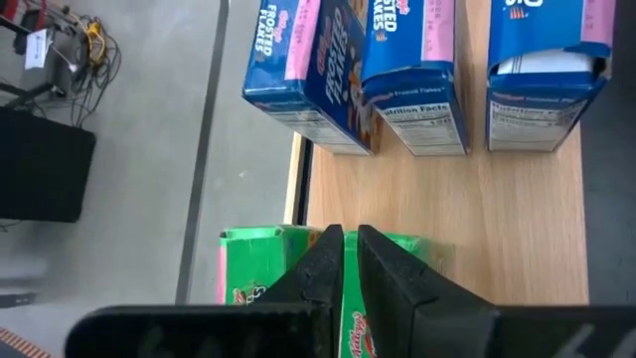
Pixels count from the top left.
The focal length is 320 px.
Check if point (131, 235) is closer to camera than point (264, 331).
No
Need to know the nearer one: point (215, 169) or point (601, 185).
In the comparison between point (215, 169) and point (601, 185), the closer to the camera is point (601, 185).
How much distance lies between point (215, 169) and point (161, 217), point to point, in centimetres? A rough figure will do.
Point (215, 169) and point (161, 217) sit about 41 centimetres from each other.
